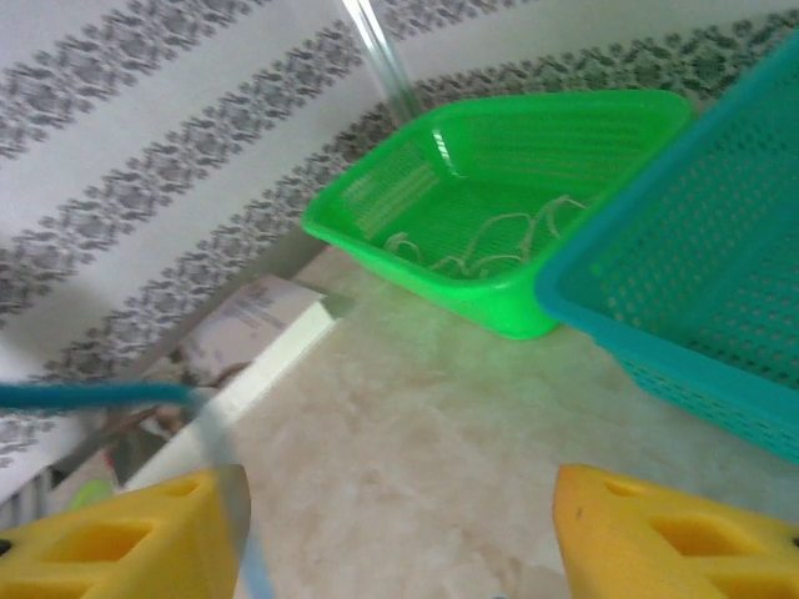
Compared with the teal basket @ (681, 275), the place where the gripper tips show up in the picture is lower.
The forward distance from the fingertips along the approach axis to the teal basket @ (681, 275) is 24.4 cm.
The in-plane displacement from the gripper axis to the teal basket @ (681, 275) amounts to 19.5 cm right and 5.6 cm down.
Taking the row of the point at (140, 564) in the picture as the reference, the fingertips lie above it.
